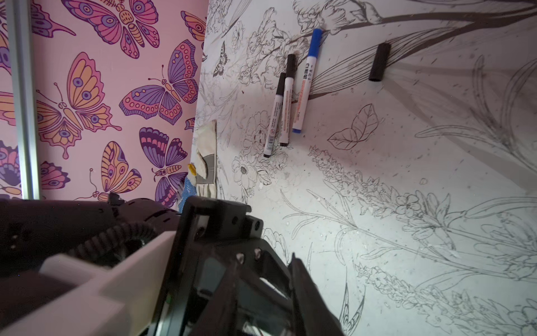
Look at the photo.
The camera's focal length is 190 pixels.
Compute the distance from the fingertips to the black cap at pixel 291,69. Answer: Roughly 28.6 centimetres
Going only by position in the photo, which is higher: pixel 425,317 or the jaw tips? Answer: The jaw tips
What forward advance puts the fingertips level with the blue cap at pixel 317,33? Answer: Roughly 25.0 centimetres
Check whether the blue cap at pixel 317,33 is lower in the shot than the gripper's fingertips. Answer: No
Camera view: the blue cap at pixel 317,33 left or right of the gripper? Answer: Right
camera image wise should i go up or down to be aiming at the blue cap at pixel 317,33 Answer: Up
